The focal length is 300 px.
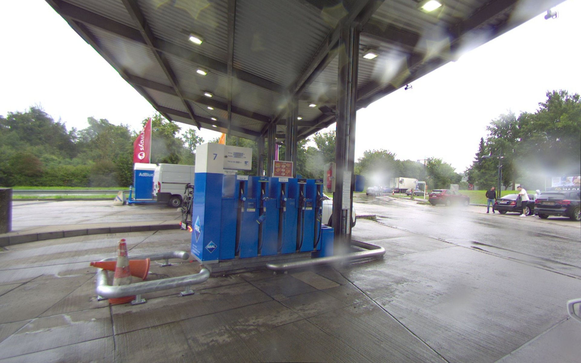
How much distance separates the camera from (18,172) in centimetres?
3361

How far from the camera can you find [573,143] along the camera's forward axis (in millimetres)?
40520

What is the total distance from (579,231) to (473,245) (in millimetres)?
6852

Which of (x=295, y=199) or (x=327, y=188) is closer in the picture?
(x=295, y=199)

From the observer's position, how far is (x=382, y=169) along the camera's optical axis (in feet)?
249

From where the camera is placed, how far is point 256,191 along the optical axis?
507cm

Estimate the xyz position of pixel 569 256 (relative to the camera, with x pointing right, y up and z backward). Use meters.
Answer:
(6.26, -1.58, -6.74)

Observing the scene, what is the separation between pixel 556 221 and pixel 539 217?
2.31 meters

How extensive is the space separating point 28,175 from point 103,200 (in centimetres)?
2362

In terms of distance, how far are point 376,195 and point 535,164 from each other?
26800 millimetres

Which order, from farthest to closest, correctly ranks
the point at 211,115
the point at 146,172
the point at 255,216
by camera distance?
the point at 211,115 > the point at 146,172 > the point at 255,216

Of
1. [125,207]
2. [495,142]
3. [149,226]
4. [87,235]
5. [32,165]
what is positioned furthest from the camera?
[495,142]

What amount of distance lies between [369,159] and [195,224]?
73215 millimetres

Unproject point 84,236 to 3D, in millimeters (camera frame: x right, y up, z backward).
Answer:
(-5194, -1265, -7433)

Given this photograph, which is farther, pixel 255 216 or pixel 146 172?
pixel 146 172

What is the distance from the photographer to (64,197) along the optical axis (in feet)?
68.6

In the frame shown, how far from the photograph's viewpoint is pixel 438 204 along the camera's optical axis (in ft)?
91.2

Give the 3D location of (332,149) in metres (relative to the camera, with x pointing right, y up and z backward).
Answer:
(0.86, 0.70, -6.40)

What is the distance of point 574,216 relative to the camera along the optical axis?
16319 millimetres

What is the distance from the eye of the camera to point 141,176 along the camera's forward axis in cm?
1869

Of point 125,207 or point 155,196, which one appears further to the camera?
point 155,196

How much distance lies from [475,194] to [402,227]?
1391 inches

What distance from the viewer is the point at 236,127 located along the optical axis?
2253 cm
